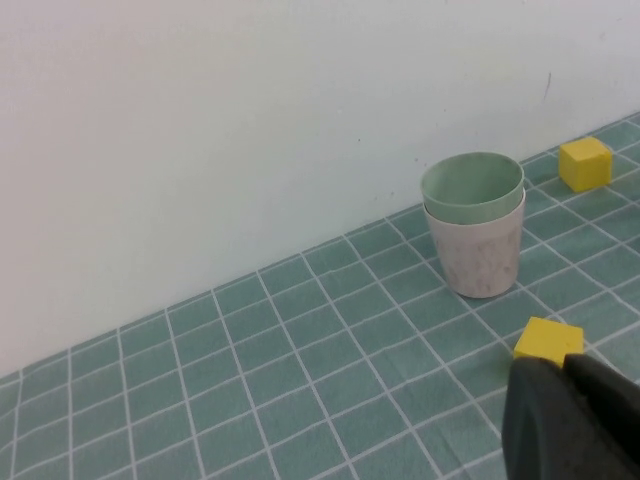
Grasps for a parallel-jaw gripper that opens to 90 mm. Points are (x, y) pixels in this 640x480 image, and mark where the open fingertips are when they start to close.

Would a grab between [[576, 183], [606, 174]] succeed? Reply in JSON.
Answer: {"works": false, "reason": "too_narrow"}

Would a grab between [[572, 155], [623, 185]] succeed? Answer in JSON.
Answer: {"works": true}

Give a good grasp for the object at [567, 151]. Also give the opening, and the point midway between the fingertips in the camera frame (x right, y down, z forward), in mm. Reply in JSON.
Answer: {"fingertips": [[546, 184], [624, 164]], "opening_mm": 81, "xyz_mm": [275, -75, 639]}

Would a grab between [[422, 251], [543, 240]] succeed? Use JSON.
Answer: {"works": false, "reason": "slips"}

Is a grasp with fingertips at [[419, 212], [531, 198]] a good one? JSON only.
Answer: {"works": true}

